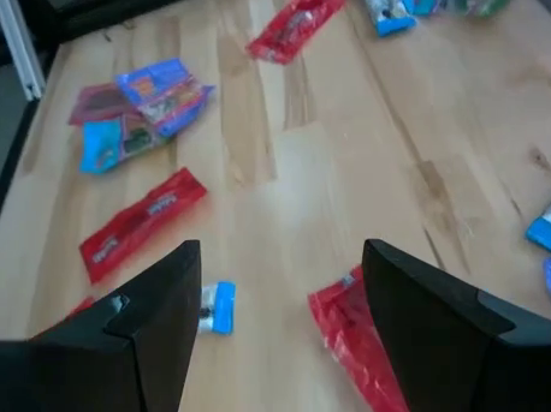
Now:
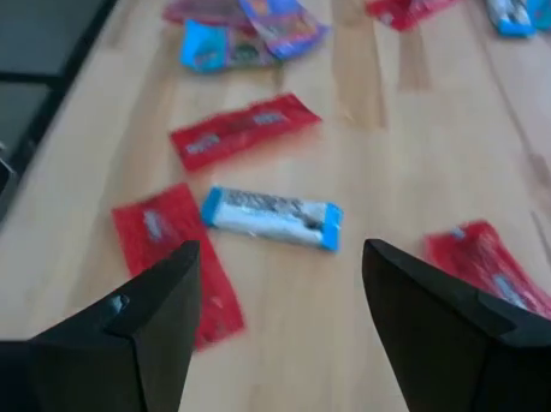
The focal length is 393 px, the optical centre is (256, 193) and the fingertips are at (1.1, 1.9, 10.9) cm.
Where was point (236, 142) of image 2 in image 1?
[134, 239]
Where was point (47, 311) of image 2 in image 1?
out of view
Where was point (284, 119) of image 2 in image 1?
[177, 200]
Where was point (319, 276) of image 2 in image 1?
[219, 364]
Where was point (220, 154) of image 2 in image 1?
[122, 256]
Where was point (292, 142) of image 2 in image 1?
[188, 223]
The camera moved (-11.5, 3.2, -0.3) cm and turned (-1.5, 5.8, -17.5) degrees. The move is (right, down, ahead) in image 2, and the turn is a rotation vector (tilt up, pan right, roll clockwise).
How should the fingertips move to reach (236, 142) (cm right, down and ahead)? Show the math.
Match in image 1: (134, 239)
Lens distortion: small
Corrected for the turn = (134, 239) rotated by (1.5, -5.8, 17.5) degrees = (83, 184)
Shift in x = 83 - 236 = -153 px
Pixels from centre = 83 - 256 = -173 px
Depth = (focal length * move right - pixels from centre * move ahead) / shift = (393 * (-11.5) - (-173) * (-0.3)) / (-153) = (-4519.5 - 51.9) / (-153) = -4571.4 / (-153) = 29.9 cm
Right of the camera = (x - centre x) * depth / focal length = (236 - 256) * 29.9 / 393 = -1.5 cm
Down from the camera = (y - centre y) * depth / focal length = (142 - 193) * 29.9 / 393 = -3.9 cm
From the fingertips = (right, down, depth) - fingertips = (-1.5, -3.9, 29.9) - (1.1, 1.9, 10.9) = (-2.6, -5.8, 19.0) cm
Would closing now pinch that exact spot? no
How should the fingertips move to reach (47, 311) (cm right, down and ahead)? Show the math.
Match in image 1: out of view, so can't triangulate
Estimated depth ~ 23.2 cm
Right of the camera = (x - centre x) * depth / focal length = (47 - 256) * 23.2 / 393 = -12.3 cm
Down from the camera = (y - centre y) * depth / focal length = (311 - 193) * 23.2 / 393 = 7.0 cm
From the fingertips = (right, down, depth) - fingertips = (-12.3, 7.0, 23.2) - (1.1, 1.9, 10.9) = (-13.4, 5.1, 12.3) cm
Would closing now pinch that exact spot? no
